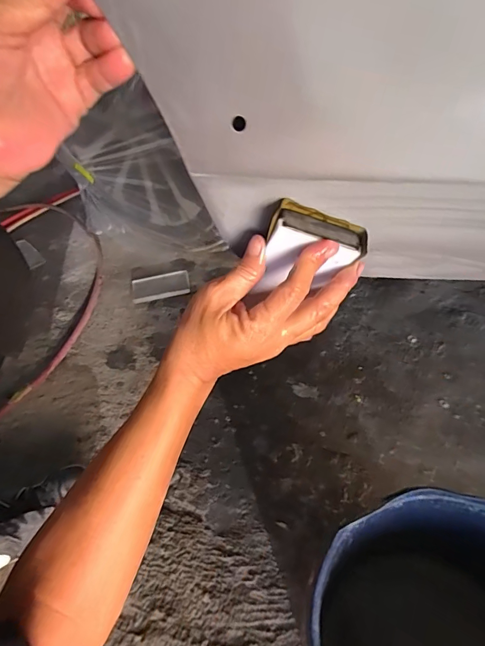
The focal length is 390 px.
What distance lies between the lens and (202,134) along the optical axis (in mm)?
257

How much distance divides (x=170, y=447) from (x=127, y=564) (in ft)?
0.288

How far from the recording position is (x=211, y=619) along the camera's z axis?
1.561 ft

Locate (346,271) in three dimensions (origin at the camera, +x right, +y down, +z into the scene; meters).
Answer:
(0.082, -0.041, 0.311)

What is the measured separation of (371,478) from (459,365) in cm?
27.7

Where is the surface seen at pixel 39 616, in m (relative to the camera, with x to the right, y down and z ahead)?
(-0.133, 0.192, 0.257)

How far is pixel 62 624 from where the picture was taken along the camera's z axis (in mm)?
258

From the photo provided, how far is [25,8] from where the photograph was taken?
193 mm

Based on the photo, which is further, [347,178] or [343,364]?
[343,364]

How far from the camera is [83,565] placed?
10.78 inches

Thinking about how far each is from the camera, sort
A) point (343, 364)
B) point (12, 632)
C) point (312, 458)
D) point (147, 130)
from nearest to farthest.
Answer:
point (12, 632) → point (312, 458) → point (343, 364) → point (147, 130)

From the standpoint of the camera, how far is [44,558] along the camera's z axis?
278mm

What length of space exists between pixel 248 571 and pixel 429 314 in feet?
1.896

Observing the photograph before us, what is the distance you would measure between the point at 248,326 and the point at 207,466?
1.294 ft

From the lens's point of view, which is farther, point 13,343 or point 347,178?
point 13,343

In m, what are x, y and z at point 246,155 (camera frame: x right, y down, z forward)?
(0.003, -0.114, 0.267)

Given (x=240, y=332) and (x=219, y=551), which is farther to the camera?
(x=219, y=551)

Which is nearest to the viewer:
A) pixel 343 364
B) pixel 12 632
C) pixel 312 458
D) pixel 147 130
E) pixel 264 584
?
pixel 12 632

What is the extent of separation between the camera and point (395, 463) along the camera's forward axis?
1.936 feet

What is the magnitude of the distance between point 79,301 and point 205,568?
2.132 feet

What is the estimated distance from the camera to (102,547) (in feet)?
0.921

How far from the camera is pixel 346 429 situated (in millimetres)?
637

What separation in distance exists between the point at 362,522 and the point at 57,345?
0.711 metres
